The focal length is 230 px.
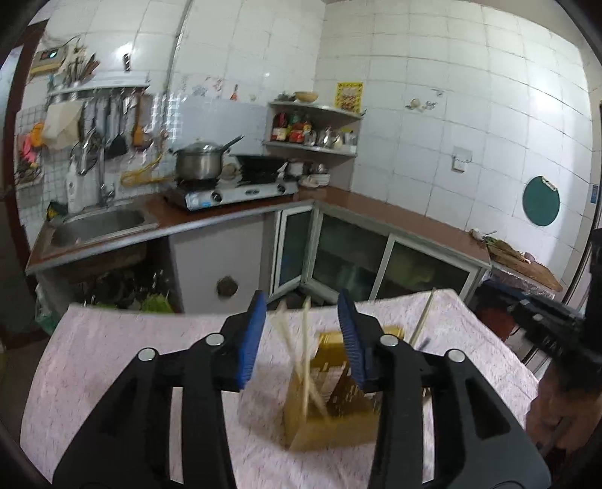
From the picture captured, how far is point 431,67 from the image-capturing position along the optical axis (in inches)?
46.00

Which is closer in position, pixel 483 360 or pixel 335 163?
pixel 483 360

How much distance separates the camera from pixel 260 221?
4.077 ft

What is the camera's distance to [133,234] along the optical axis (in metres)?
0.672

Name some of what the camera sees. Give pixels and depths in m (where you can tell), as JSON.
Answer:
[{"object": "utensil holder", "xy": [331, 425], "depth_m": 0.164}, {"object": "desk", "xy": [113, 361]}]

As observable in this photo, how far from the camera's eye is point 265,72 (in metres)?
1.411

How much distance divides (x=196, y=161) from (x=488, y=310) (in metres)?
1.873

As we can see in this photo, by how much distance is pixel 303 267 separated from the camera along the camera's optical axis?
1654mm

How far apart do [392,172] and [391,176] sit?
3.0 centimetres

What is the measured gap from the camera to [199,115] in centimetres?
119.7

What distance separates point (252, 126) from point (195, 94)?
53.1 cm

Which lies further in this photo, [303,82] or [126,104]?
[303,82]

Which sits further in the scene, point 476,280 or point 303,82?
point 303,82

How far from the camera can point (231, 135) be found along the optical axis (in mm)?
1449

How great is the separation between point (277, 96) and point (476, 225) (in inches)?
70.98

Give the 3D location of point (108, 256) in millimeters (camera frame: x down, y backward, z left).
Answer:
(62, -651, 723)

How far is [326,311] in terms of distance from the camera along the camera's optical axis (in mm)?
501

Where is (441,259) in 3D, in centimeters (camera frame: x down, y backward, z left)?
(9.8, -101.6, -71.2)
